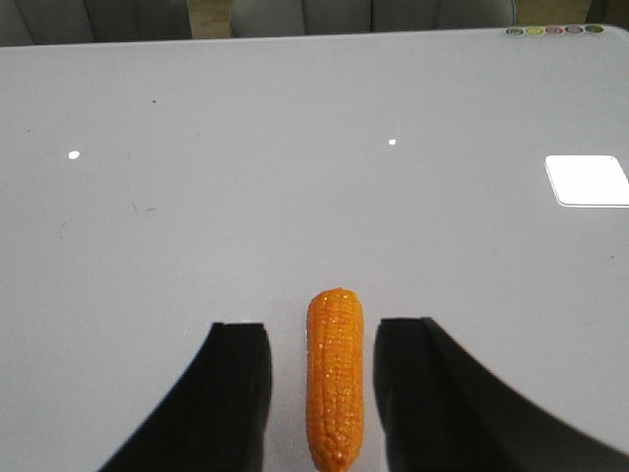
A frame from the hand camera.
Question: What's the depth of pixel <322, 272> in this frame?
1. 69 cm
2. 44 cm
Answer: 2. 44 cm

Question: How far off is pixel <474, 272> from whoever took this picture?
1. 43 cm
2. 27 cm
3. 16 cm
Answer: 1. 43 cm

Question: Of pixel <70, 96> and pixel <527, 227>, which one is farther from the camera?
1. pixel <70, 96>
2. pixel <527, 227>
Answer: 1. pixel <70, 96>

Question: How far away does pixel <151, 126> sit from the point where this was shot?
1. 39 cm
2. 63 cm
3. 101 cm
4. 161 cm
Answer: 2. 63 cm

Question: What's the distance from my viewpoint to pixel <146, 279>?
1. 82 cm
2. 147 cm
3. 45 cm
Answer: 3. 45 cm

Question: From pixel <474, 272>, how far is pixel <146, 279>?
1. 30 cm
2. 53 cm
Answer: 1. 30 cm

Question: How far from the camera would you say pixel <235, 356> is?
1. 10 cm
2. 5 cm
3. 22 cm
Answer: 1. 10 cm

